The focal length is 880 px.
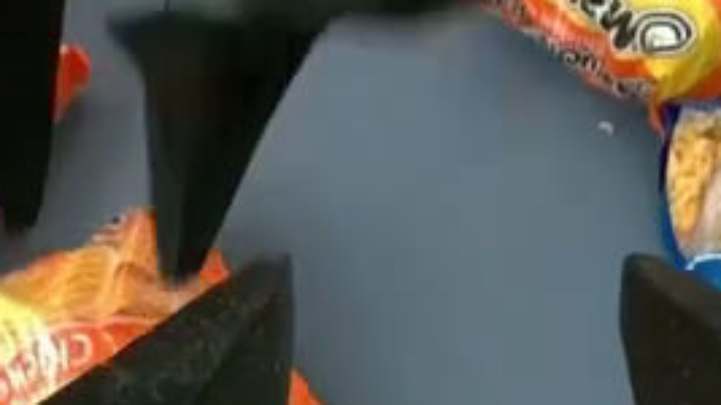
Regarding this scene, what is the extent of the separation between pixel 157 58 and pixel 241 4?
2.7 centimetres

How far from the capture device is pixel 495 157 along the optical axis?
1.056 feet

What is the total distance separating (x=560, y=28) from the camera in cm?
30.6

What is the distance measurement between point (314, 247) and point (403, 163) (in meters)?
0.04

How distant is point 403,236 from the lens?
1.032ft

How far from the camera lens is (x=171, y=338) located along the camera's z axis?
0.265ft

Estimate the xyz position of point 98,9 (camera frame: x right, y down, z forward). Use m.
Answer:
(-0.116, -0.086, 0.385)

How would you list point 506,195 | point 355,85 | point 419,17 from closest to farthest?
1. point 419,17
2. point 506,195
3. point 355,85

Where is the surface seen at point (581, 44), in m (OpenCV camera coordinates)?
(0.078, -0.056, 0.303)

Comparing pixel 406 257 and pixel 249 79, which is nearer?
pixel 249 79

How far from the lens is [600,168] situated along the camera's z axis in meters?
0.31

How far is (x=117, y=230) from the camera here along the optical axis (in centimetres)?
30.0

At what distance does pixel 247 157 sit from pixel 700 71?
0.557 ft

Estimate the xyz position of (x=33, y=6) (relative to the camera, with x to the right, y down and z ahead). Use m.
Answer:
(-0.086, -0.052, 0.229)

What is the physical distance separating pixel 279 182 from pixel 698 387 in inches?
10.07

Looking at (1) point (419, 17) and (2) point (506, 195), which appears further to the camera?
(2) point (506, 195)

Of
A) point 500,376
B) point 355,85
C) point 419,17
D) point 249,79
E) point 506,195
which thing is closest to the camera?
point 419,17

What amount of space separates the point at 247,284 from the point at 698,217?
8.39 inches

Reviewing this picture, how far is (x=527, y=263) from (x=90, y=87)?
0.20 m

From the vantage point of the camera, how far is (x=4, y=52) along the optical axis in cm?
22.0

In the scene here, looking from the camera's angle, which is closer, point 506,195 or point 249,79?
point 249,79

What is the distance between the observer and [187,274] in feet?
0.69

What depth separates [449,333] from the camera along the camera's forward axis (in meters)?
0.30
